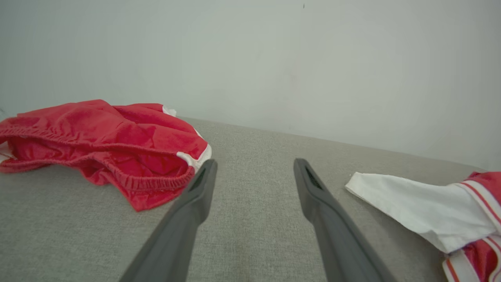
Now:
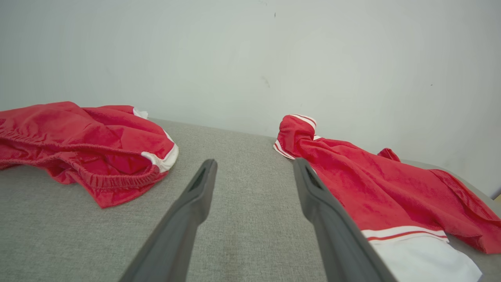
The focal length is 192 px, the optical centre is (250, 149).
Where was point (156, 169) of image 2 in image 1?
[192, 170]
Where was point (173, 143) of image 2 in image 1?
[206, 142]
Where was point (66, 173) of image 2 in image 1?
[100, 173]
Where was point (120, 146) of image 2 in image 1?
[152, 146]
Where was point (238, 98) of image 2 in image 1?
[262, 95]
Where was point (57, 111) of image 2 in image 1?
[89, 109]
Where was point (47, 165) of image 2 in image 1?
[80, 165]
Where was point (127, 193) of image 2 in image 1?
[162, 196]
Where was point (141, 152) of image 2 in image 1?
[177, 153]
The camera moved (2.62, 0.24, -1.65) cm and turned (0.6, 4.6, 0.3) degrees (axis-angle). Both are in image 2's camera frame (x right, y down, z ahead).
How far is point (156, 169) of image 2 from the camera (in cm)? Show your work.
In image 1: (192, 170)
Lens distortion: small
With the camera's turn undone = (192, 170) rotated by (-0.6, -4.6, -0.3) degrees = (175, 173)
Disparity in x = 175 - 156 = 19 px
Pixels from centre = 175 - 250 = -75 px
Depth = (focal length × move right - pixels from centre × move ahead) / disparity = (192 × 2.62 - (-75) × (-1.65)) / 19 = (503.04 - 123.75) / 19 = 379.29 / 19 = 20.0 cm
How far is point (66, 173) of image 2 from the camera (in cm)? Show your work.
In image 1: (100, 173)
Lens distortion: too large to triangulate
Depth by eye ≈ 18.7 cm
